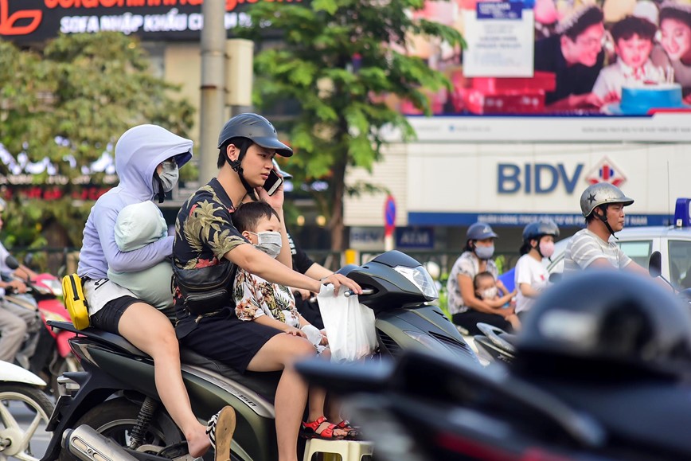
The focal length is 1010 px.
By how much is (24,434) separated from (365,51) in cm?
1676

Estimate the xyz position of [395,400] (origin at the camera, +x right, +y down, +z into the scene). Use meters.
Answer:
(0.07, 0.24, 1.42)

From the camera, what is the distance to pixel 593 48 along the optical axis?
3012 centimetres

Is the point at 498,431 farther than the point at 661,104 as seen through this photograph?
No

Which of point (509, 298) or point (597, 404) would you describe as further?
point (509, 298)

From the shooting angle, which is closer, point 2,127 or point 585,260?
point 585,260

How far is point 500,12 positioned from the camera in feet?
97.7

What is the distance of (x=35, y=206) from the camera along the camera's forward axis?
930 inches

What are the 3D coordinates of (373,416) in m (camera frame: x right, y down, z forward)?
(0.04, 0.27, 1.48)

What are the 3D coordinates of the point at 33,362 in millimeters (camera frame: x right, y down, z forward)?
(-2536, 1075, 8234)

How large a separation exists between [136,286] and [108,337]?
0.24 m

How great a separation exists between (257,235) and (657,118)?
27491 mm

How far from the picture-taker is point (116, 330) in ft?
13.4

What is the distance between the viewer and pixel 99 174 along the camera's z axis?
24.3 metres

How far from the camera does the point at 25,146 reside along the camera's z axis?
23.8 metres

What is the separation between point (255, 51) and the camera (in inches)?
1056

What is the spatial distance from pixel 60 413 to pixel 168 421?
54 cm

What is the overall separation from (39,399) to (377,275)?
7.98ft

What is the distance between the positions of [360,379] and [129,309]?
8.81ft

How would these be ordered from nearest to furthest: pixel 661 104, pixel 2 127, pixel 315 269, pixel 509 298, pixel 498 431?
1. pixel 498 431
2. pixel 315 269
3. pixel 509 298
4. pixel 2 127
5. pixel 661 104

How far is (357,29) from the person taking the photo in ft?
70.8

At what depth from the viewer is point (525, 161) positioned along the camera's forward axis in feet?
99.3

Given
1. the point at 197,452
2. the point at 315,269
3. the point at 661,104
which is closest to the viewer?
the point at 197,452
